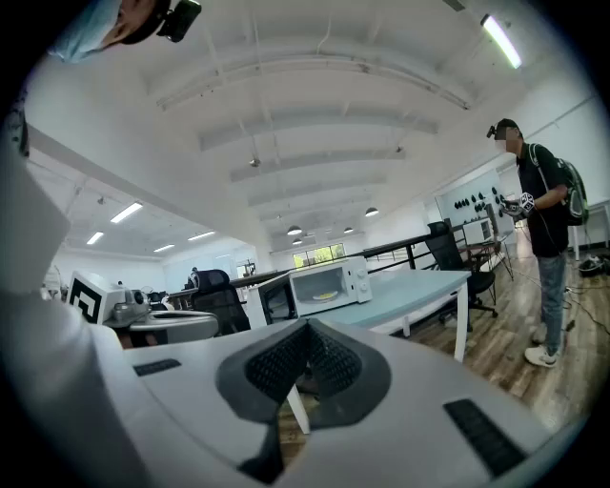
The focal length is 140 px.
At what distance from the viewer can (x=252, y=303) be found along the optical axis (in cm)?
39.5

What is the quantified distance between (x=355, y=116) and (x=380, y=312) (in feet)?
11.852

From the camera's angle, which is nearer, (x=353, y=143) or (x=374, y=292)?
(x=374, y=292)

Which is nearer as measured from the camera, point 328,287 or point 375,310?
point 375,310

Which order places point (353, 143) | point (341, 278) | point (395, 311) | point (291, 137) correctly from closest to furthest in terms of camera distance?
point (395, 311)
point (341, 278)
point (291, 137)
point (353, 143)

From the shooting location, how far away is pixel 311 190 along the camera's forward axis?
4806mm

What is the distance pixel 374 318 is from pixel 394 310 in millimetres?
103

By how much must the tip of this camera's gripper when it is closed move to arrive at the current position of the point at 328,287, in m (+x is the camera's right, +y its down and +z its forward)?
(0.157, 0.241, 0.890)

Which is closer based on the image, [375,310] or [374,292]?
[375,310]

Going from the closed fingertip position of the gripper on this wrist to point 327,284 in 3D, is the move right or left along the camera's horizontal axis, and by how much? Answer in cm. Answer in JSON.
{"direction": "right", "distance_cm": 15.1}

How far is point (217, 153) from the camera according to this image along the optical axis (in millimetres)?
2476

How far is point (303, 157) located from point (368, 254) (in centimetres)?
335.9

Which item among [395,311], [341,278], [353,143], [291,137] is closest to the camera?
[395,311]

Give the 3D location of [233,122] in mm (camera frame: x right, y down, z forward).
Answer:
(-1350, -2284, 1986)

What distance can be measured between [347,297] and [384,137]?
4326mm

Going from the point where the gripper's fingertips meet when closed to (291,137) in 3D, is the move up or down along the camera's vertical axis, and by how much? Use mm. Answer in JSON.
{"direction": "up", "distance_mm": 2471}

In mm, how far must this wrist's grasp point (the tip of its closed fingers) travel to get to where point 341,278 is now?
766

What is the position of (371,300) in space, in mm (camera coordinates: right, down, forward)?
(356, 304, 734)

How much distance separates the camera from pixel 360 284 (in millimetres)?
725

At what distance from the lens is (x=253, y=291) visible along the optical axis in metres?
0.398

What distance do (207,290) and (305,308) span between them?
0.693 m

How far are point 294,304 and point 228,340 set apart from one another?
0.696 meters

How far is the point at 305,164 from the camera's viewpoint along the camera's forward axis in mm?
3621

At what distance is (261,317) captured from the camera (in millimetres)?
390

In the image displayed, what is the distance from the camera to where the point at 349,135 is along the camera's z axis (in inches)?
116.31

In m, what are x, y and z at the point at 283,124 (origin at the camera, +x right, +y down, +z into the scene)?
(-0.464, -2.388, 2.295)

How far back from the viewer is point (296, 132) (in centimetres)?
261.4
